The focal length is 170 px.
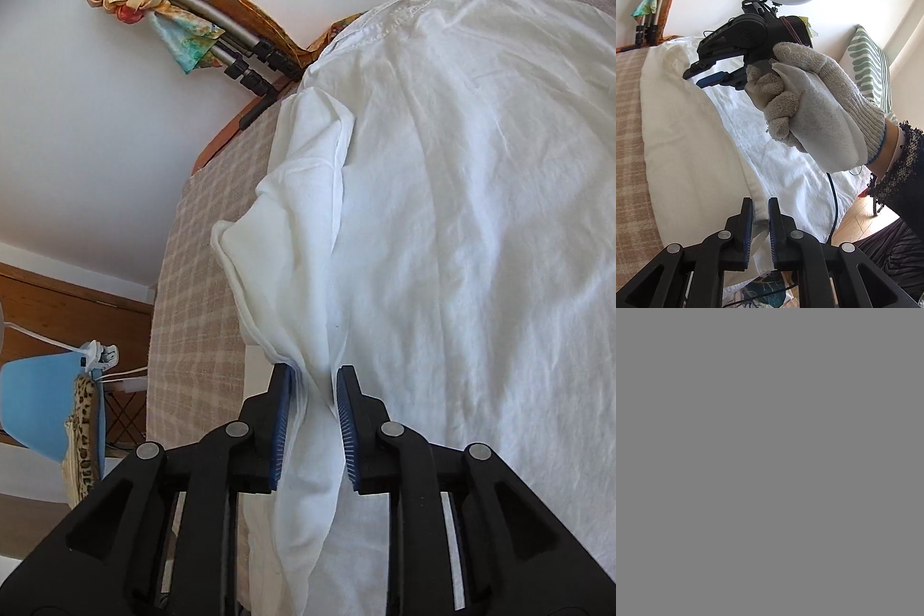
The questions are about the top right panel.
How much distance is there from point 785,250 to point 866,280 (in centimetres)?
4.2

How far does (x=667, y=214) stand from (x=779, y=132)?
12.4 centimetres

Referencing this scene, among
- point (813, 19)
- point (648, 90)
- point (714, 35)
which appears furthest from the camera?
point (813, 19)

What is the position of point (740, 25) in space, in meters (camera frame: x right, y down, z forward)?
(-0.026, -0.124, 0.123)

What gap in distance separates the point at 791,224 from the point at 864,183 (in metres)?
0.290

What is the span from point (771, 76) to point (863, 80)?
87.2cm

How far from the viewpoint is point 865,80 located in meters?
0.738

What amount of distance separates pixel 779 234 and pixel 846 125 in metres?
0.090

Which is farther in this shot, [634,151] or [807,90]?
[634,151]

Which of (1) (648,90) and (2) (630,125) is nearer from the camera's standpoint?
(2) (630,125)

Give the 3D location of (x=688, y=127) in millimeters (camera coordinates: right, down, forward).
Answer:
(-95, -32, 177)

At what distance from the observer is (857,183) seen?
279 mm

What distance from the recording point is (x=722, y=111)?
243mm

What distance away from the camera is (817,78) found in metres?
0.121

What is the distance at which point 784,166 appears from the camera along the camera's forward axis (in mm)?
226

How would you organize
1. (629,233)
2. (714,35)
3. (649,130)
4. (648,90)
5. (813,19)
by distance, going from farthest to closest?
(813,19) → (648,90) → (649,130) → (714,35) → (629,233)

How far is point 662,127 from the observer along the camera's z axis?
0.559 ft

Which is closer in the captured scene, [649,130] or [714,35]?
[714,35]

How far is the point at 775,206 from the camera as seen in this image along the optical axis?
105 mm

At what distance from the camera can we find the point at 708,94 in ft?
0.843

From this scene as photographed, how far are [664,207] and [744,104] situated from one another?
0.213m

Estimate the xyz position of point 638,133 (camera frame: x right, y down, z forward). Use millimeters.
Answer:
(-173, -29, 168)

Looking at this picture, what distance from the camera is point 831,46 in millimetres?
748
